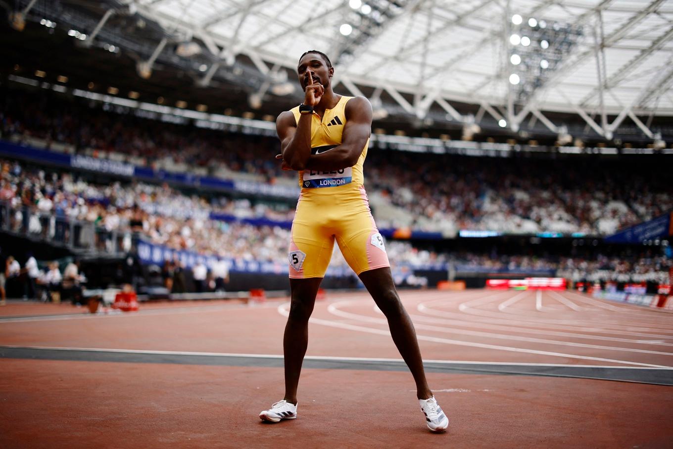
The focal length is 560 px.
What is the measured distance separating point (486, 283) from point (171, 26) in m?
30.7

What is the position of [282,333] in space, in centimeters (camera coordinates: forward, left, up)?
(959, 91, -184)

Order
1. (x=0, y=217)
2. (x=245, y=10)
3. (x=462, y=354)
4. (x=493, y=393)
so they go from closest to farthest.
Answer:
(x=493, y=393), (x=462, y=354), (x=0, y=217), (x=245, y=10)

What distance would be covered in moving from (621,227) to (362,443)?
50.6 m

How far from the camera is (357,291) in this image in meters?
35.5

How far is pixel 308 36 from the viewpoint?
107ft

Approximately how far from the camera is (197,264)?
2203 centimetres

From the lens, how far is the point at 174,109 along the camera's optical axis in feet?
129

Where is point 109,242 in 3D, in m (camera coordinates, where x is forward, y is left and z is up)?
(19.52, 7.86, -0.61)

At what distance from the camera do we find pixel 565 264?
49094mm

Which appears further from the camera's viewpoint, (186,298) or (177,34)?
(177,34)

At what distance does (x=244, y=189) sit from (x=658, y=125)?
34013 mm

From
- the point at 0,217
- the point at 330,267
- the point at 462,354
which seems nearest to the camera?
the point at 462,354

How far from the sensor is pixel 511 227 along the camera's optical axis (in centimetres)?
4797

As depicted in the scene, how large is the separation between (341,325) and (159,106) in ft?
104

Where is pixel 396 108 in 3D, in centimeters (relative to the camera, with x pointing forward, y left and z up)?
(3797, -404, 780)

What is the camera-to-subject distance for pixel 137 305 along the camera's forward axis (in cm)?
1541

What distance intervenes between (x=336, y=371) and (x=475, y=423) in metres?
2.21

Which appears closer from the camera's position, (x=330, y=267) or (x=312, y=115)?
(x=312, y=115)

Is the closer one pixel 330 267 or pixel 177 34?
pixel 177 34

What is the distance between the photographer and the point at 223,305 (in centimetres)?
1908

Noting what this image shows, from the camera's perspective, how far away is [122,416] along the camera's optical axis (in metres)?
3.46

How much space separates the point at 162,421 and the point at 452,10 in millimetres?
30237
